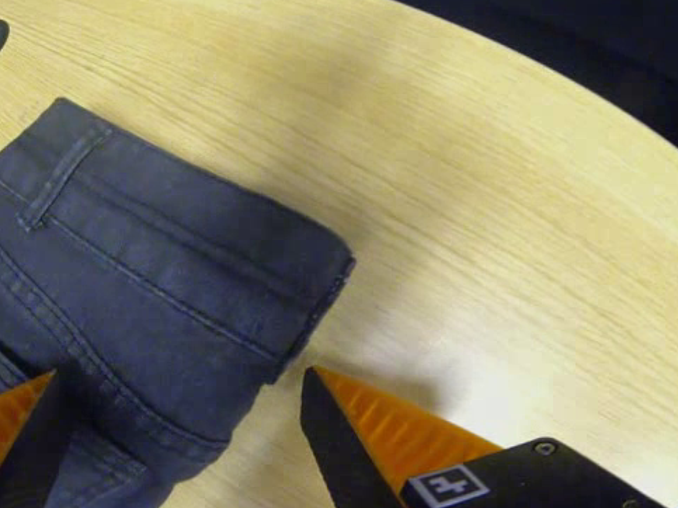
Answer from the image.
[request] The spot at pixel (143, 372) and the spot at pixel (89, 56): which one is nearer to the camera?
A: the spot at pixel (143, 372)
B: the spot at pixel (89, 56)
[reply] A
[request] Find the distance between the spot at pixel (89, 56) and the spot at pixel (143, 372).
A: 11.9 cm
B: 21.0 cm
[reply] B
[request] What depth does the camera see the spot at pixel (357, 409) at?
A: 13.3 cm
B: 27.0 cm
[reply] A
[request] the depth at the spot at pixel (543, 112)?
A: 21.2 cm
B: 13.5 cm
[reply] A
